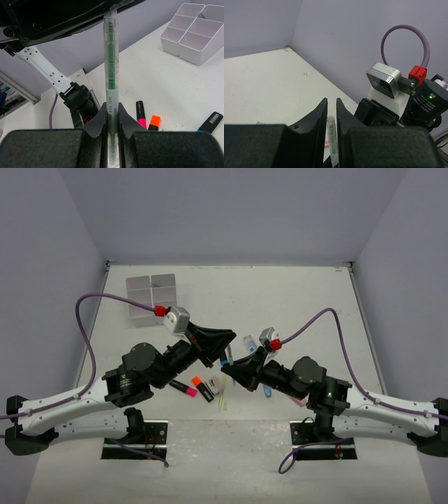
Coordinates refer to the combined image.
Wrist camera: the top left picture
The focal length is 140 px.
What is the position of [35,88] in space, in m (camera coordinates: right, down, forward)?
(-0.411, 0.010, 0.708)

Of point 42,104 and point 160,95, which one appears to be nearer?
point 160,95

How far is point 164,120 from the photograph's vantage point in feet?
1.374

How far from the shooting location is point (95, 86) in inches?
25.14

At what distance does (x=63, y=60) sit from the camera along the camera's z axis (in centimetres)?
69.0

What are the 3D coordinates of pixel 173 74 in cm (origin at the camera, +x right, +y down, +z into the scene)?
(22.1, -4.3, 51.4)

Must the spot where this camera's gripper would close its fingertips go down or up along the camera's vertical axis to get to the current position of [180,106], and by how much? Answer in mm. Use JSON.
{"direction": "down", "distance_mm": 45}

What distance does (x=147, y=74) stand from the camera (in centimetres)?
56.4

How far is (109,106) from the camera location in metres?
0.109

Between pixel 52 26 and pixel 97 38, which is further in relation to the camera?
pixel 97 38

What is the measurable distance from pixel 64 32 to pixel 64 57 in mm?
638

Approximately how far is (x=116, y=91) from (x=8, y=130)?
2.598ft

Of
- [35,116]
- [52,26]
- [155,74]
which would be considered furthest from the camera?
[35,116]

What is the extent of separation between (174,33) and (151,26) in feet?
0.844

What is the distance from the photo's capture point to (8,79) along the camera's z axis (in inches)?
23.75

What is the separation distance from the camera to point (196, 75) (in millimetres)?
476

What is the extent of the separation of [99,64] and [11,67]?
41.8cm

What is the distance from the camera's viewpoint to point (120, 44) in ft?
2.505

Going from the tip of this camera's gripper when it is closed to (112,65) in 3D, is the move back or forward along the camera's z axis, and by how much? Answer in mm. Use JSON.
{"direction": "back", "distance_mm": 57}

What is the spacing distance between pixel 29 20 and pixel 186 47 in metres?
0.509

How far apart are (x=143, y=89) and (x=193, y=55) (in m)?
0.211

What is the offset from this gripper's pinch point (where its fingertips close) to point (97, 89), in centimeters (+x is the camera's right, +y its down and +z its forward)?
(-7.5, -0.5, 47.2)

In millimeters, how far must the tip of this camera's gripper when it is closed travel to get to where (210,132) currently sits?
328

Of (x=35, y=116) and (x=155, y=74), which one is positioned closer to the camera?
(x=155, y=74)

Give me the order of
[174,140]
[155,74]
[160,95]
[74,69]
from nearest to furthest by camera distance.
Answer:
[174,140] < [160,95] < [155,74] < [74,69]

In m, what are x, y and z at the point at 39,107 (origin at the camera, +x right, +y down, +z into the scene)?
(-0.380, 0.109, 0.684)

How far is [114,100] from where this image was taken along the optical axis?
10.6cm
